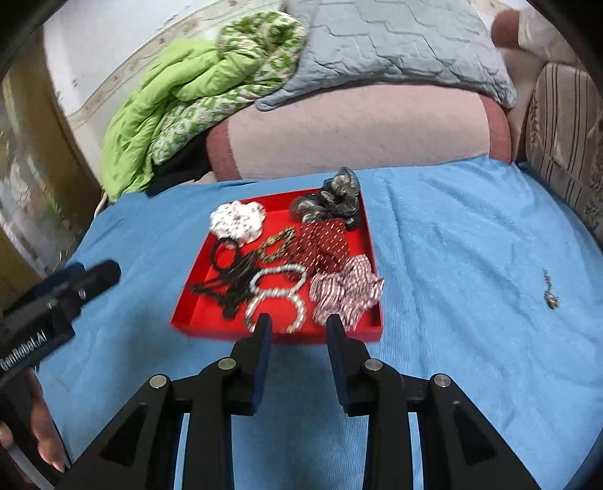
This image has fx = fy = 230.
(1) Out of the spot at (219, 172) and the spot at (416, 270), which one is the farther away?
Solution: the spot at (219, 172)
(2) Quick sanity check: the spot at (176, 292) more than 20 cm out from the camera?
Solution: yes
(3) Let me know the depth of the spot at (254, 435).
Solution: roughly 16.8 cm
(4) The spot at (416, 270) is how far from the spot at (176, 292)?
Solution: roughly 33.4 cm
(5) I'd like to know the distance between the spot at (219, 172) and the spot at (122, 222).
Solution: roughly 32.2 cm
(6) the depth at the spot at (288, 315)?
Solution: roughly 25.2 cm
